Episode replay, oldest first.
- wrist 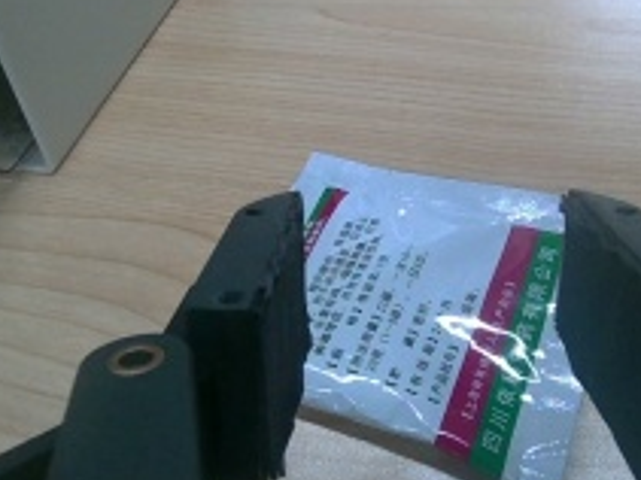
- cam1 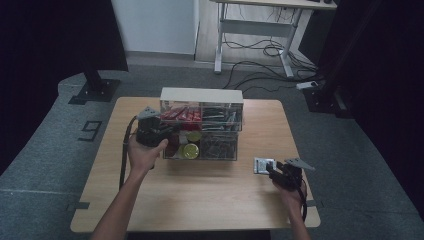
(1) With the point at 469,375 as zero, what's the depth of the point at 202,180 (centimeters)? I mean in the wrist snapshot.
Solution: about 5.8 cm
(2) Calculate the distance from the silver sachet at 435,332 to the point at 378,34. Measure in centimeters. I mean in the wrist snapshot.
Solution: about 11.6 cm
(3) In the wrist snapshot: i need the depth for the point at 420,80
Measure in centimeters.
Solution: about 20.3 cm
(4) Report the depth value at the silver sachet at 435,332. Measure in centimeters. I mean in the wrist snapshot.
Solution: about 14.6 cm
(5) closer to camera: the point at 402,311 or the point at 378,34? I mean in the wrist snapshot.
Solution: the point at 402,311
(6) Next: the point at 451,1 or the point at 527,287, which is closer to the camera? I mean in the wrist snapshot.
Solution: the point at 527,287
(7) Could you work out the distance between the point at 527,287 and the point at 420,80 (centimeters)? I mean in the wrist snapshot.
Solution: about 8.3 cm
